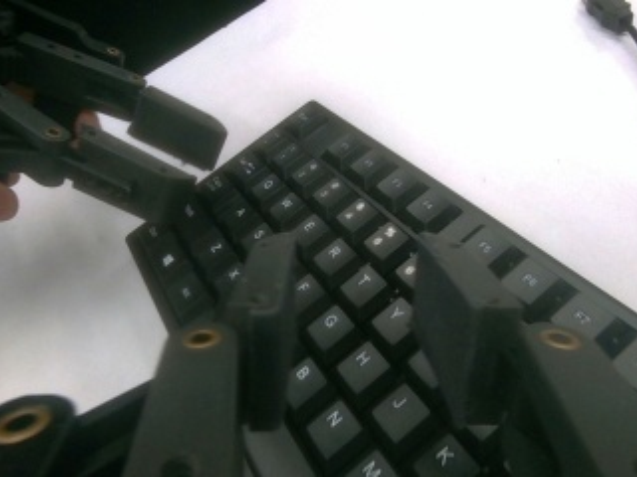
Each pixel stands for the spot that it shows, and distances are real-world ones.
Q: What's the straight distance from point (126,372) over to point (417,70)? Reply in plain English.
A: The distance is about 225 mm.
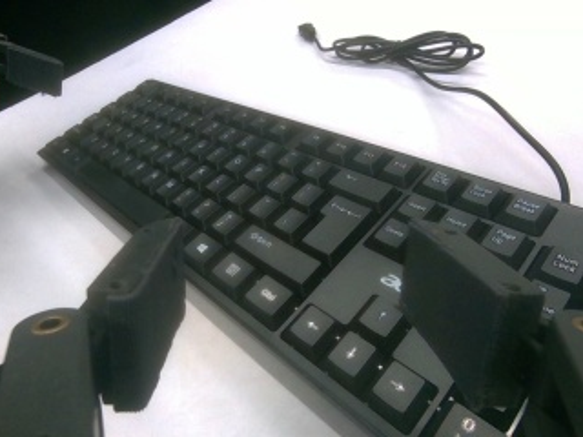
Q: What's the straight distance from point (124,224) over to point (474,292)? Reply in plain English.
A: The distance is about 213 mm.
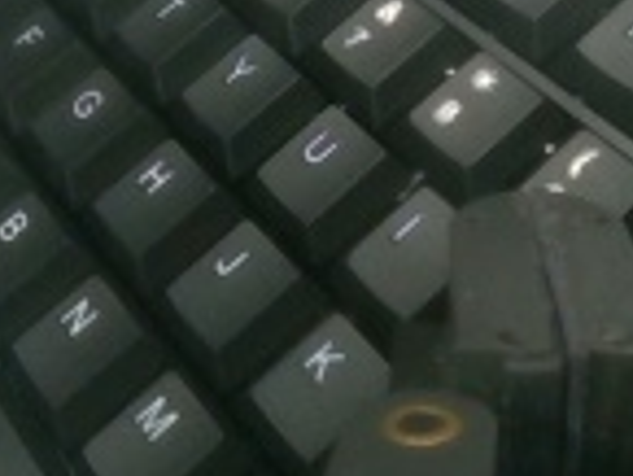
Q: What's the straight distance from point (229,37) over to point (338,198)? Reply in plain English.
A: The distance is about 37 mm.
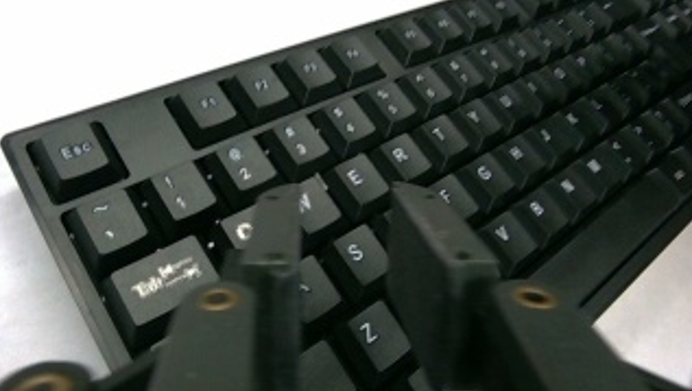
Q: What's the straight distance from point (339,149) over to point (53,293)? Reply in plain English.
A: The distance is about 87 mm.
